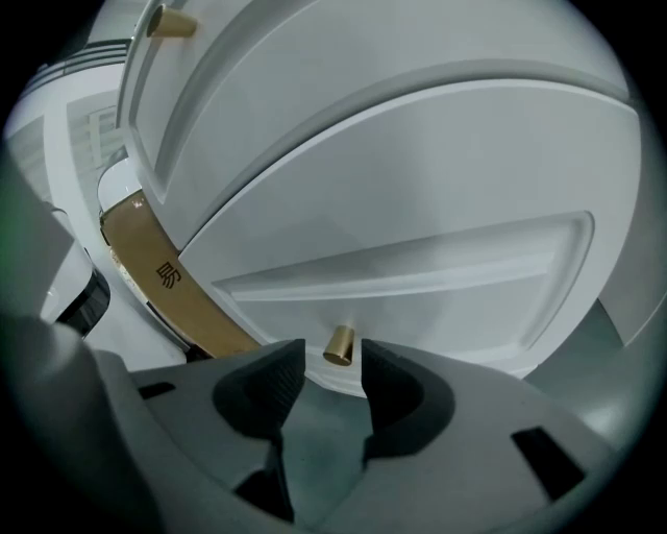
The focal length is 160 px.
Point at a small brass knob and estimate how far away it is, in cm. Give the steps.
Position in the image: (341, 343)
Endpoints: (337, 364), (340, 325)
Apparent size = sqrt((340 - 337)^2 + (364 - 325)^2) = 39 px
Physical size: about 2.4 cm
Distance from the camera = focal length * physical size / apparent size = 160 * 2.4 / 39 = 9.8 cm
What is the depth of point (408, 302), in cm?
6.8
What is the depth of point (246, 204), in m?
0.062
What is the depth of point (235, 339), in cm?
29.9
